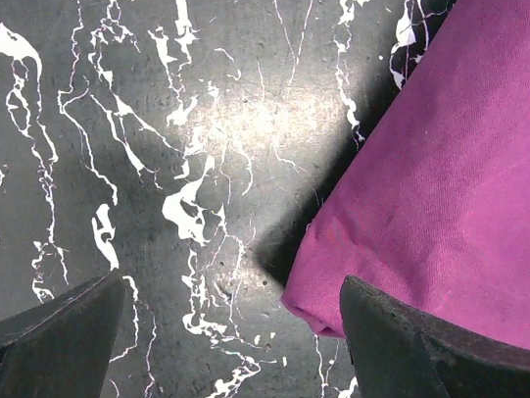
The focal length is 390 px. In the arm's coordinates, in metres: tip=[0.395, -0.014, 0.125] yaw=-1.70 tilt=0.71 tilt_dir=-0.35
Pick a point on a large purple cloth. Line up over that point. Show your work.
Large purple cloth: at (438, 215)
Spot straight below the gripper: (201, 230)
Error right in the picture ≈ 0.109 m
Error up in the picture ≈ 0.020 m
Picture right, in the arm's axes = (cos(yaw), sin(yaw)) = (cos(-1.70), sin(-1.70)) = (-0.129, -0.992)
Picture up, in the arm's axes = (-sin(yaw), cos(yaw)) = (0.992, -0.129)
Move = error right × picture right + error up × picture up = 0.109 × (-0.129, -0.992) + 0.020 × (0.992, -0.129) = (0.006, -0.111) m
Target = tip + move = (0.395, -0.014) + (0.006, -0.111) = (0.401, -0.125) m
Distance to move = √(0.006² + (-0.111)²) = 0.111 m
Lined up before the move (within 0.02 m)? 0.111 ≥ 0.02, so no
